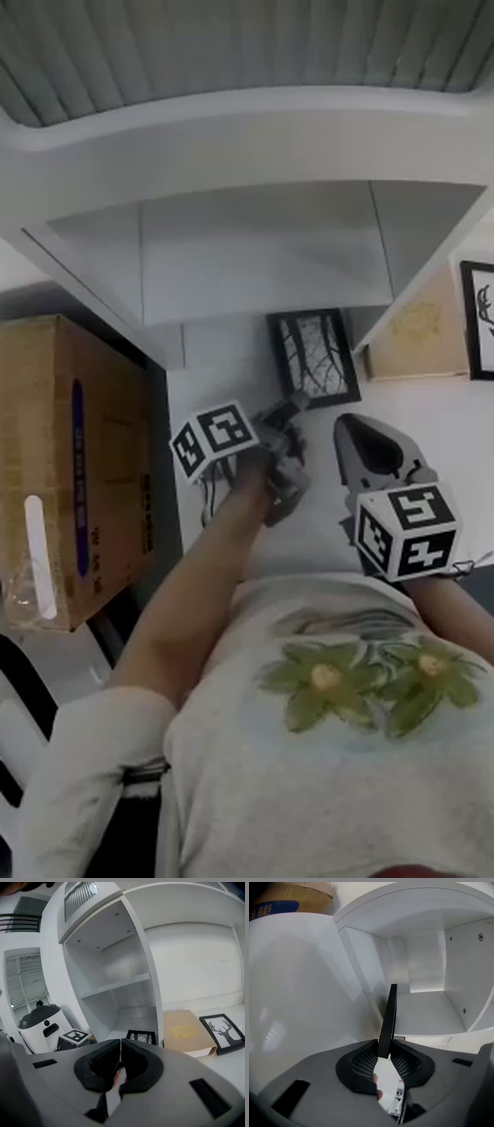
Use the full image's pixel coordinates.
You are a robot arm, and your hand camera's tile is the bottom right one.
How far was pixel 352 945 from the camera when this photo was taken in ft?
0.297

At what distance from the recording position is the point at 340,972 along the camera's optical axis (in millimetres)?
92

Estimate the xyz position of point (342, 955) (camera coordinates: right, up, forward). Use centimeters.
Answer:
(-4.4, 7.0, 9.0)

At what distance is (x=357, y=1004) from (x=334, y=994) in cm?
4.2

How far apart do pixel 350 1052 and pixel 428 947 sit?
386 millimetres

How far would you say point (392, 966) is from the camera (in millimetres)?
277

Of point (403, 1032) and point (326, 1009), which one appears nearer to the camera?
point (326, 1009)

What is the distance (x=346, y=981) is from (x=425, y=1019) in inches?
9.20

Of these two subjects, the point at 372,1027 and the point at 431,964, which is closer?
the point at 372,1027

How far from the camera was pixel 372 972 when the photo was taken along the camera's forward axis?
0.138 metres

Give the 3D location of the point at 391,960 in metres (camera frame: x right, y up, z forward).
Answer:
(0.077, 0.185, 0.264)

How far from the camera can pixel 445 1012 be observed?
16.3cm

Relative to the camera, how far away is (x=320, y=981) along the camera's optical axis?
7.2cm

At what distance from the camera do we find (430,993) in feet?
0.864

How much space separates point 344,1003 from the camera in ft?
0.325

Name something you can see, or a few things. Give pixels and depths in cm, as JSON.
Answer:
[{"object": "shelf", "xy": [426, 1012], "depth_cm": 20.2}]

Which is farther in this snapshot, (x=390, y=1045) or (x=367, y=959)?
(x=367, y=959)

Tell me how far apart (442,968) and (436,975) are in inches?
1.67
